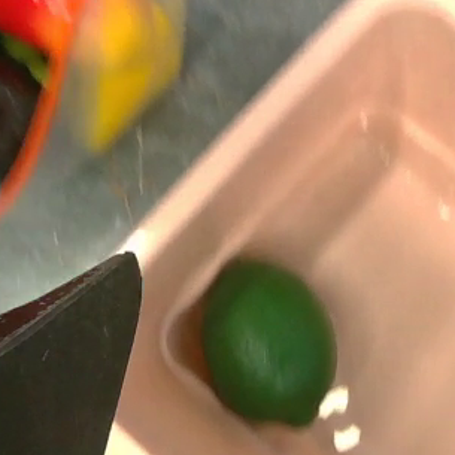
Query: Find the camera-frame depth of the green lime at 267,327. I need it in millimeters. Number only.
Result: 274
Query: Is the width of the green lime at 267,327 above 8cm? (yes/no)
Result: no
